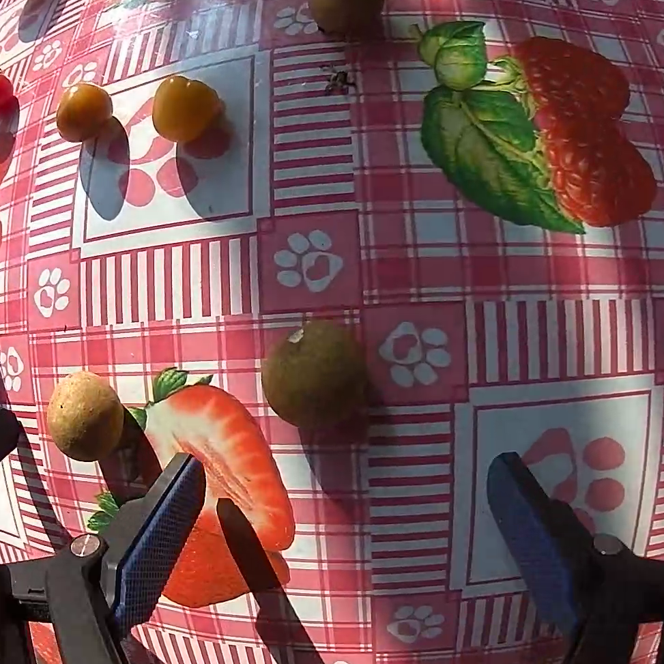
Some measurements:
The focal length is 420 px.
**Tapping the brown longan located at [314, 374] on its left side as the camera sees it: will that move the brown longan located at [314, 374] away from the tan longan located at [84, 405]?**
yes

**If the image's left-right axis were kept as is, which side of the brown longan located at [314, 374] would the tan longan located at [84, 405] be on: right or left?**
left

